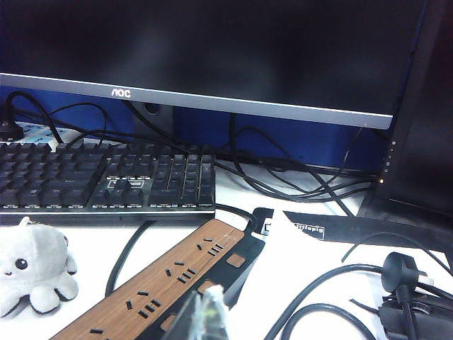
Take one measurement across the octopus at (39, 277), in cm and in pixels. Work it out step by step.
Real size: about 7.3 cm
Opposite edges: (39, 223), (39, 313)
Apparent size = 313 - 223 = 90 px
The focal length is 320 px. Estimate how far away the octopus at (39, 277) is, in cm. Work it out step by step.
Depth = focal length * real size / apparent size = 320 * 7.3 / 90 = 26.0 cm
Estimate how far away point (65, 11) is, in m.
0.357
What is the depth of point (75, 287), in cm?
29.2
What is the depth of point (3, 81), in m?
0.405
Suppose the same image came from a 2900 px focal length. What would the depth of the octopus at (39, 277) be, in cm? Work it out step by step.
Depth = focal length * real size / apparent size = 2900 * 7.3 / 90 = 235.2 cm
